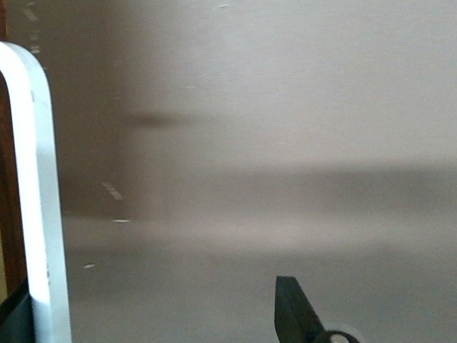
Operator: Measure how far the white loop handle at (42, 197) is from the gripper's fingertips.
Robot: The white loop handle at (42, 197) sits 7.3 cm from the gripper's fingertips.
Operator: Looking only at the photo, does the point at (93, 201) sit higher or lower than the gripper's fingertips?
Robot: In the photo, the point at (93, 201) appears higher than the gripper's fingertips.
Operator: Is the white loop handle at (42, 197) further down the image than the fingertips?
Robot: No.
